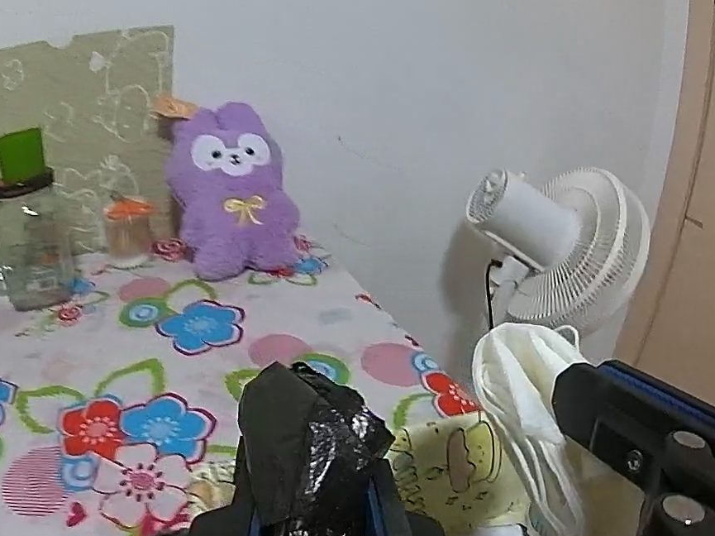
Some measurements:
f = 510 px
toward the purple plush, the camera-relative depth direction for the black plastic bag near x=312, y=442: farther
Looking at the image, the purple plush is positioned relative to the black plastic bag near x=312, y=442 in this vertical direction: up.
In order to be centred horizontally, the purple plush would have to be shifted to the right.
